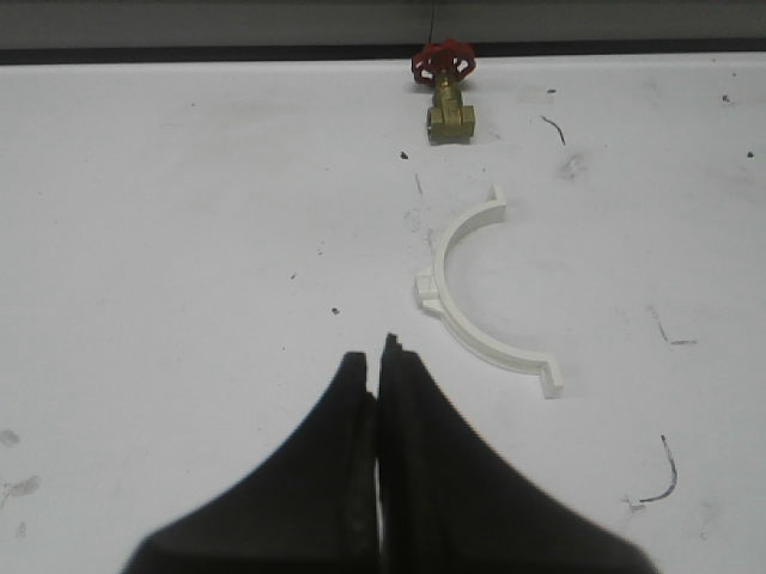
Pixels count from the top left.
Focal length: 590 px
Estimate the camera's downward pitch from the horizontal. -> About 60°
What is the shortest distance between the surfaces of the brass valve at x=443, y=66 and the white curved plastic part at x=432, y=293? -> About 0.060 meters
